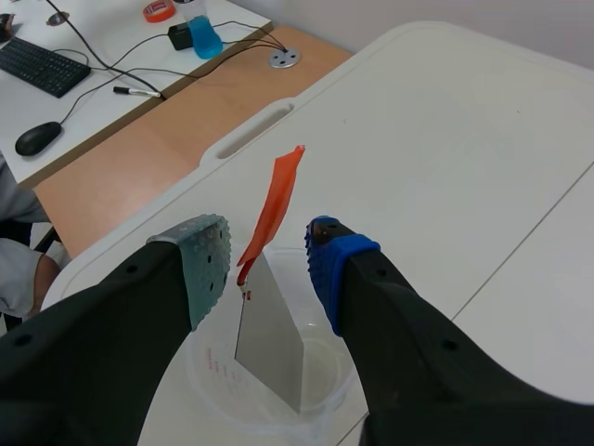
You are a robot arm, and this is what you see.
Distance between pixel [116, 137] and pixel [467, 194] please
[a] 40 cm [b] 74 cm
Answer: b
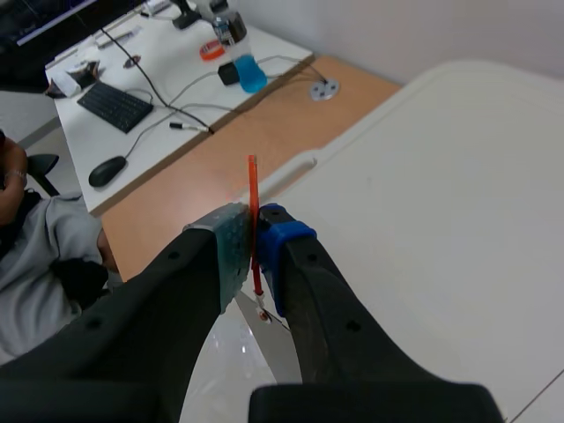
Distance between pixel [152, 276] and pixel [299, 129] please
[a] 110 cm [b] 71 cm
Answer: b
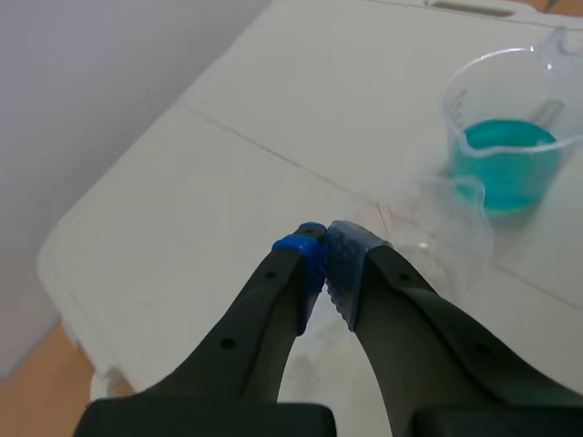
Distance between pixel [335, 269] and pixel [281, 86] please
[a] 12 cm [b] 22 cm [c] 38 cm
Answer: c
